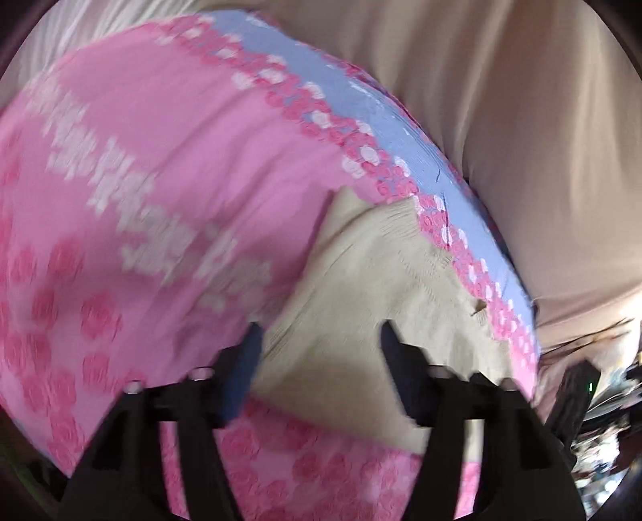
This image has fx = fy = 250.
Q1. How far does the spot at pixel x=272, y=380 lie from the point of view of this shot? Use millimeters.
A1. 156 mm.

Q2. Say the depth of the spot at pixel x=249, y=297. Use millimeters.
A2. 174 mm.

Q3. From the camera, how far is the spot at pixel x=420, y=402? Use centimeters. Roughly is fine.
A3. 7 cm.

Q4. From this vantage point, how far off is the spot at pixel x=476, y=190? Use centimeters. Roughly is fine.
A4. 51 cm.

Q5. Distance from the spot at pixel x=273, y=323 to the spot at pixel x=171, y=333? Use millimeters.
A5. 73 mm.

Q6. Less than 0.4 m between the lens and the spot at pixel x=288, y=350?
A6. Yes.

